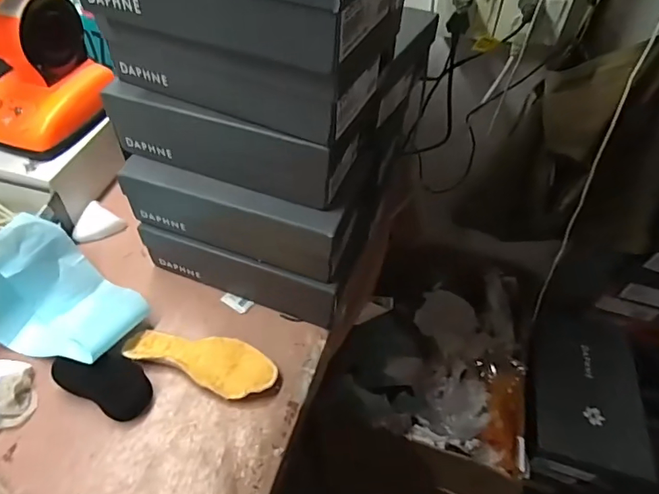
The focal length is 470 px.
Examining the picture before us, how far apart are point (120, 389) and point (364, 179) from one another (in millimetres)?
416

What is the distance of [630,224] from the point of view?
2.852 ft

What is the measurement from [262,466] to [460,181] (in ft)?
2.08

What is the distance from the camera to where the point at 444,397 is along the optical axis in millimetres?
993

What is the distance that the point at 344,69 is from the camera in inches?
15.59

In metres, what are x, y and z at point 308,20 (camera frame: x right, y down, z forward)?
(-0.018, -0.175, 0.350)

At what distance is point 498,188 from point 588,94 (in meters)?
0.25

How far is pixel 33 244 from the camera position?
0.61m

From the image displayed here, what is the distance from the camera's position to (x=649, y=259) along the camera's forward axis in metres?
0.89

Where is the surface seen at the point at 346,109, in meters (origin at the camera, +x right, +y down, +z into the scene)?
(0.013, -0.137, 0.460)

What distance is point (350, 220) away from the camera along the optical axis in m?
0.61

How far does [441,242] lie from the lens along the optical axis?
3.400ft

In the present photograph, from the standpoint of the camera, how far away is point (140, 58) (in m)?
0.50

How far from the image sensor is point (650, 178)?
2.618ft

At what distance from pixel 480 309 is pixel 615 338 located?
0.784 feet

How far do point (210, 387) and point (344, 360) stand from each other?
42.9cm

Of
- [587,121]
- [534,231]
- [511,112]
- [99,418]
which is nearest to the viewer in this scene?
[99,418]

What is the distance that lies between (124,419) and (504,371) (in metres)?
0.69

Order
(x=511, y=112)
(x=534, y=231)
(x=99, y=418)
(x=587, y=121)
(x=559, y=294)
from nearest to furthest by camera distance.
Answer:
(x=99, y=418) → (x=587, y=121) → (x=511, y=112) → (x=534, y=231) → (x=559, y=294)

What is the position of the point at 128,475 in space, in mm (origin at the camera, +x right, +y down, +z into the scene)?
(-231, 258, 521)

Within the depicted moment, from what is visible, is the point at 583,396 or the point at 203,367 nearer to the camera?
the point at 203,367

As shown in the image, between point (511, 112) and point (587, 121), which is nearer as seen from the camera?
point (587, 121)

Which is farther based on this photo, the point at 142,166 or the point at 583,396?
the point at 583,396
